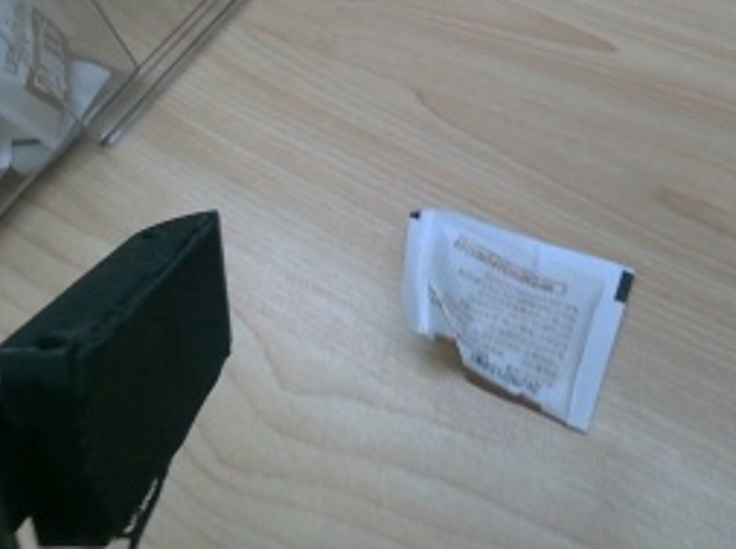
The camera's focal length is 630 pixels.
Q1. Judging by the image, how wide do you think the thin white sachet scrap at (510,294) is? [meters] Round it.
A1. 0.06 meters

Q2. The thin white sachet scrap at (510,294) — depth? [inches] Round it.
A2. 7 inches

